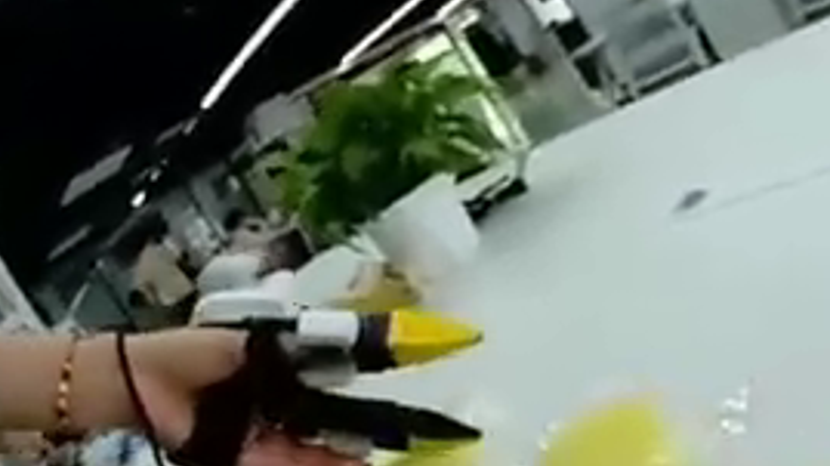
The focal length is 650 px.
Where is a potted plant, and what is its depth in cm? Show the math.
Pixel: (390, 140)
Endpoints: (367, 233), (438, 69)
Span in pixels = √((438 − 367)² + (233 − 69)²) = 179 px
Physical span ≈ 26.2 cm
Distance = focal length × physical span / span in pixels = 650 × 26.2 / 179 = 95.1 cm
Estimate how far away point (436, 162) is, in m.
0.895
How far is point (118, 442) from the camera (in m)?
1.106
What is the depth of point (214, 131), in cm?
553.0
